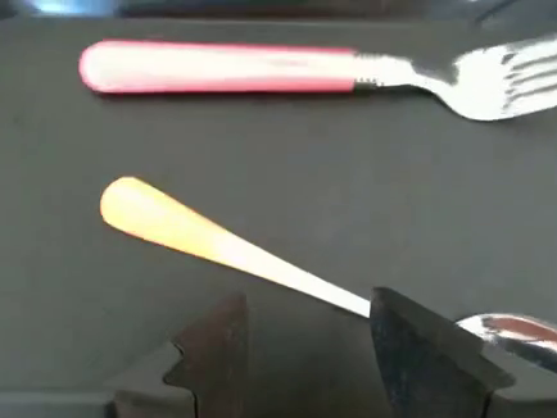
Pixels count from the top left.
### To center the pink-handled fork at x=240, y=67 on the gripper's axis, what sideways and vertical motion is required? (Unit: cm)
left 2.0 and up 5.9

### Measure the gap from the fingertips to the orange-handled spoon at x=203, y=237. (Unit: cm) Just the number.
4.6

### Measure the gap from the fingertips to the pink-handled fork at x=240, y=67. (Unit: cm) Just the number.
8.6

